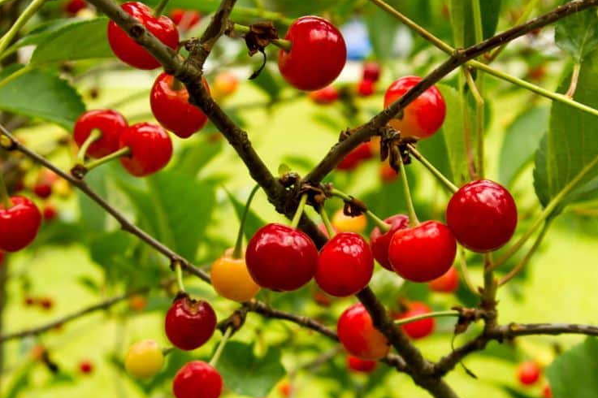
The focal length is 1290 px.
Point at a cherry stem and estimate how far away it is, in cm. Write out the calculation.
Position in the image: (242, 223)
Opposite edges: (235, 257), (256, 184)
Size in pixels = √((256 - 235)² + (257 - 184)²) = 76 px
Physical size ≈ 2.3 cm
Distance = focal length · physical size / size in pixels = 1290 · 2.3 / 76 = 39.0 cm
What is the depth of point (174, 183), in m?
0.522
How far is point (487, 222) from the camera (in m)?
0.345
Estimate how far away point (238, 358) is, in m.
0.471
